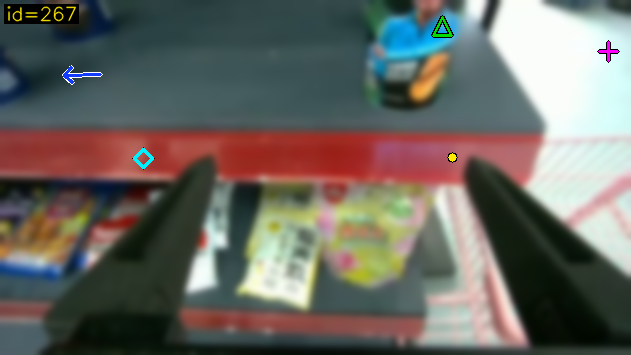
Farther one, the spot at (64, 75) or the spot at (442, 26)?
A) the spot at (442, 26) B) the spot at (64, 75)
B
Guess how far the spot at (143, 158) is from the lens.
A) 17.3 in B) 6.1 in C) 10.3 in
C
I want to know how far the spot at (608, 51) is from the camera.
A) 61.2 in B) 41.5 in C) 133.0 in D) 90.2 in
D
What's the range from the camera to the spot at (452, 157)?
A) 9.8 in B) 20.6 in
A
